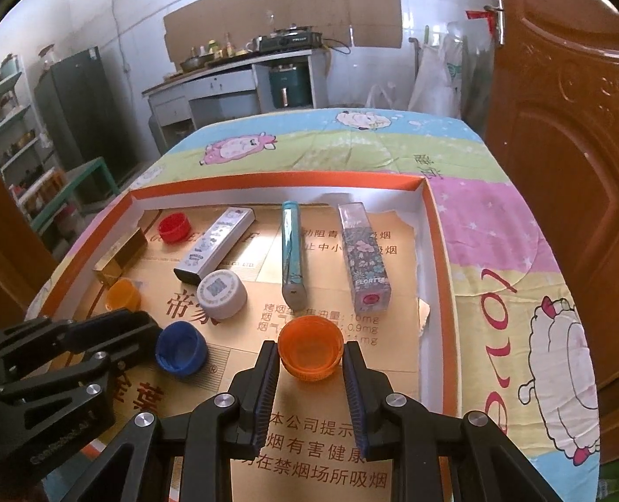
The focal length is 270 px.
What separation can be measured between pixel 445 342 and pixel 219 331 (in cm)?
12.3

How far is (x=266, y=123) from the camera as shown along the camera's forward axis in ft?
1.45

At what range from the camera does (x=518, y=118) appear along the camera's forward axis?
0.50m

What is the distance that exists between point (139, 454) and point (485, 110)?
1.54 m

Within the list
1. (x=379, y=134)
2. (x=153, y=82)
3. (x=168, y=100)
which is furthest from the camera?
(x=153, y=82)

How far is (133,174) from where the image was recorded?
87.52 inches

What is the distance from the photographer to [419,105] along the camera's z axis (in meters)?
1.12

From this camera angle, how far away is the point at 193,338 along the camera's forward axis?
0.14m

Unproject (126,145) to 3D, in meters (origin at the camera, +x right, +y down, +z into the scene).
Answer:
(-1.832, -1.113, 2.126)

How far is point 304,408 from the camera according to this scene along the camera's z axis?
0.374 feet

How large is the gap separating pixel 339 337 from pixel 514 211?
0.725 feet

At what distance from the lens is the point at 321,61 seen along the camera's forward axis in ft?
4.44

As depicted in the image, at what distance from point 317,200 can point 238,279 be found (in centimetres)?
10.0

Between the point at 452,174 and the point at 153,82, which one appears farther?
the point at 153,82

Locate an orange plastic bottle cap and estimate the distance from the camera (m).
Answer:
(311, 346), 0.123 m

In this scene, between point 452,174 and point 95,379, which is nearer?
point 95,379

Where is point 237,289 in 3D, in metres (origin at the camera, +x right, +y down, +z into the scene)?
(-0.042, 0.022, 0.153)

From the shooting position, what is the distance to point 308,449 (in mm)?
99
